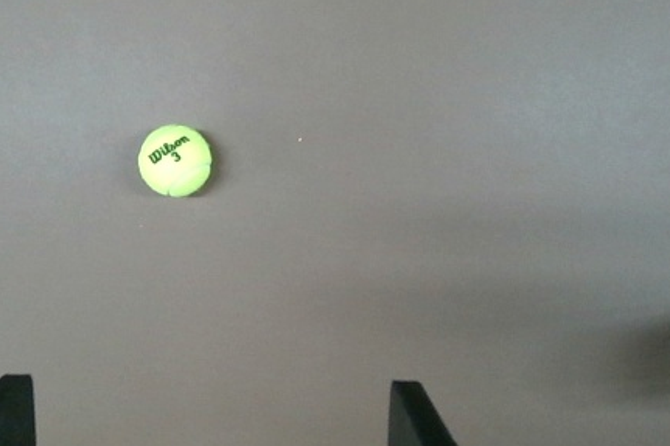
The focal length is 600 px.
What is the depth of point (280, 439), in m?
0.62
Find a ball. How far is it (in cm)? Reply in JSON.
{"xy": [174, 156], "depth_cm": 55.1}
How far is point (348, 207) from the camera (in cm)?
60.8
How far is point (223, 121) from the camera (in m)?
0.61
